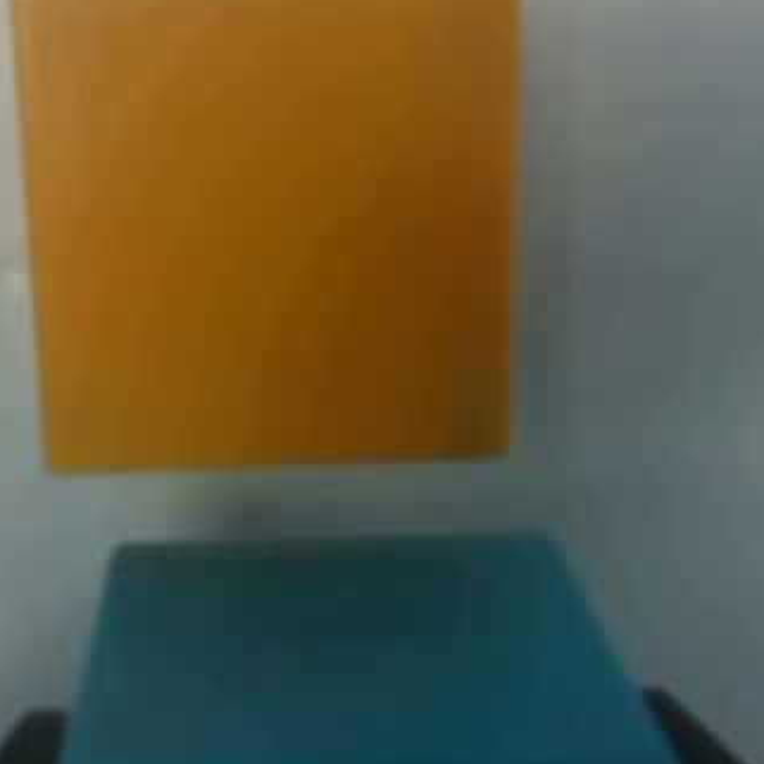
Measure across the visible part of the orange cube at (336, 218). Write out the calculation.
Physical size ~ 3.8 cm
Opposite edges: (29, 225), (512, 215)
Size in pixels = sqrt((512 - 29)**2 + (225 - 215)**2) = 483 px
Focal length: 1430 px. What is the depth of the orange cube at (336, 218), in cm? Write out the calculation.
Distance = focal length * physical size / size in pixels = 1430 * 3.8 / 483 = 11.3 cm
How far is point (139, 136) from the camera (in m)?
0.111
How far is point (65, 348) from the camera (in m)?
0.114
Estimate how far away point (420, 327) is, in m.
0.116
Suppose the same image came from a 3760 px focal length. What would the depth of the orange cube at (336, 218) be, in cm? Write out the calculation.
Distance = focal length * physical size / size in pixels = 3760 * 3.8 / 483 = 29.6 cm
